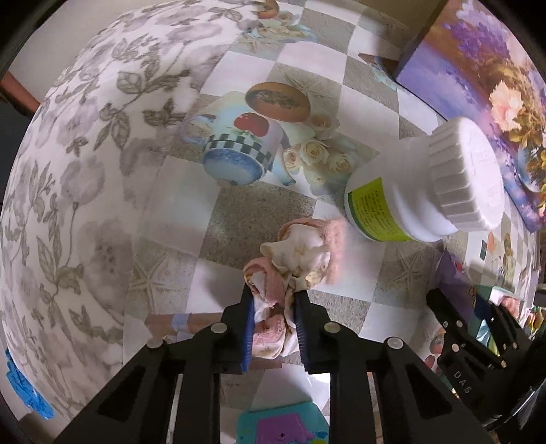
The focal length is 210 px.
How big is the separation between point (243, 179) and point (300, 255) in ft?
0.219

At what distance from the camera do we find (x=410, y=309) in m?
0.150

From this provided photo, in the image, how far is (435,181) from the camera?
2.41 inches

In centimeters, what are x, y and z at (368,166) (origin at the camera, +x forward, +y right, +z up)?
(11.4, 5.9, 4.2)

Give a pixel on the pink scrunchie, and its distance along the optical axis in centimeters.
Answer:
[293, 259], 10.9 centimeters

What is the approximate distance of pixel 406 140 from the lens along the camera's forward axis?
8.4cm

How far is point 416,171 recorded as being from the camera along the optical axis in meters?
0.071

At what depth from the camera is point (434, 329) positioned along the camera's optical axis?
0.154 metres

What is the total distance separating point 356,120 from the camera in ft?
0.499

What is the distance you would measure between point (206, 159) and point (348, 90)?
14.6 cm

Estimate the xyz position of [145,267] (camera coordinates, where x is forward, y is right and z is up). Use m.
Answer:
(0.128, -0.089, -0.023)

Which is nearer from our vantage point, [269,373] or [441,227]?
[441,227]

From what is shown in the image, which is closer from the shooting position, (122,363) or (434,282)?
(122,363)

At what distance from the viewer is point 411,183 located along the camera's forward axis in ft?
0.244

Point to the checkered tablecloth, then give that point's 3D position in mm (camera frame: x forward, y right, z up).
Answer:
(259, 218), at (139, -8, 10)

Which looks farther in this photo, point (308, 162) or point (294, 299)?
point (308, 162)

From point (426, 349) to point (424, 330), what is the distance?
0.029 meters

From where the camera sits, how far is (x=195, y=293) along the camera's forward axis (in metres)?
0.131

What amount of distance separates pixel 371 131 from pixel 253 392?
24.1 centimetres
